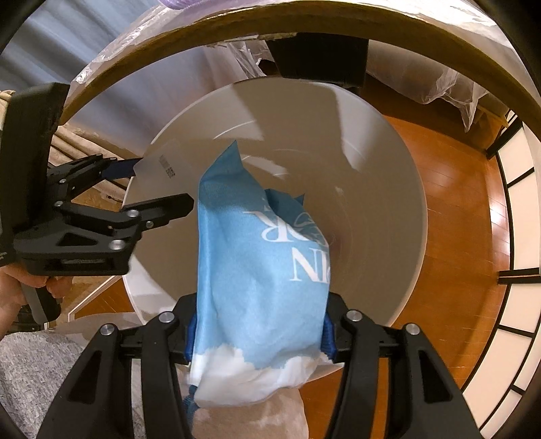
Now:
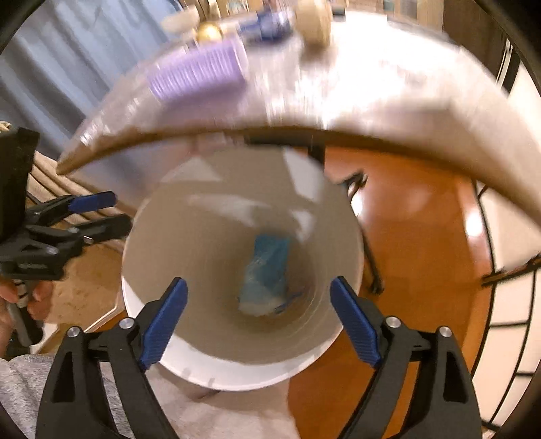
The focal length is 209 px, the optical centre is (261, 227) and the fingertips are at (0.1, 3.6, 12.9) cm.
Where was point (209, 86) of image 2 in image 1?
out of view
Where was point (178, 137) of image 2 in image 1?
[187, 42]
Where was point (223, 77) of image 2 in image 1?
out of view
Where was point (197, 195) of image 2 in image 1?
[219, 139]
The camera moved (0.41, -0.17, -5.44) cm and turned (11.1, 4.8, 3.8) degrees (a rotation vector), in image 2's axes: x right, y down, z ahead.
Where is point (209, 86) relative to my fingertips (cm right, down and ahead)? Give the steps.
Same point in image 1: out of view, so can't triangulate
Estimated depth: about 12.8 cm
Right of the camera: about -3.9 cm
Down from the camera: about -10.6 cm
Offset = (right, down, depth) - fingertips = (-3.9, -10.6, 12.8) - (0.1, 3.6, 12.9) = (-4.0, -14.2, -0.1) cm
Between the fingers? no
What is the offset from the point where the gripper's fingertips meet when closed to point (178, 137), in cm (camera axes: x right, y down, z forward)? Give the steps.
Same point in image 1: (187, 42)
Lens distortion: too large to triangulate
Estimated depth: about 13.1 cm
Right of the camera: about -5.9 cm
Down from the camera: about -6.4 cm
Offset = (right, down, depth) - fingertips = (-5.9, -6.4, 13.1) - (0.1, 3.6, 12.9) = (-6.0, -10.0, 0.2) cm
Between the fingers? no
